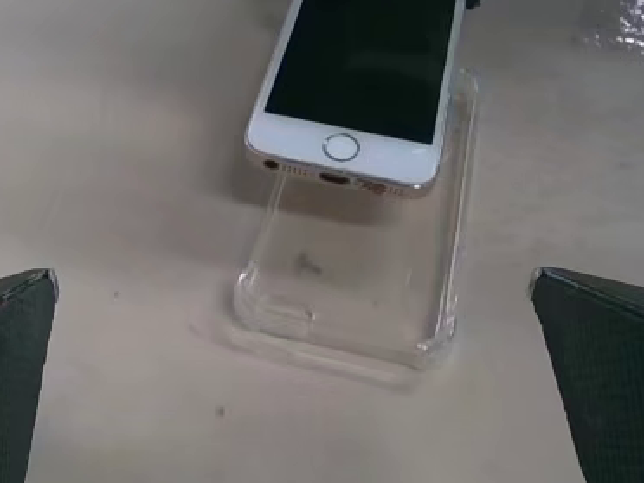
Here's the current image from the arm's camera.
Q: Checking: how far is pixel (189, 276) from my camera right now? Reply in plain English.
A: As far as I can tell, pixel (189, 276) is 19.6 centimetres from the camera.
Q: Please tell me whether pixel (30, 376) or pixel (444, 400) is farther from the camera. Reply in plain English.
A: Between pixel (30, 376) and pixel (444, 400), the greater distance from the camera belongs to pixel (444, 400).
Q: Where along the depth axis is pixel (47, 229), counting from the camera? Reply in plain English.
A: As far as I can tell, pixel (47, 229) is 20.2 centimetres from the camera.
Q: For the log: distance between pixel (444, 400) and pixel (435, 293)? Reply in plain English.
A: The distance of pixel (444, 400) from pixel (435, 293) is about 3.4 centimetres.
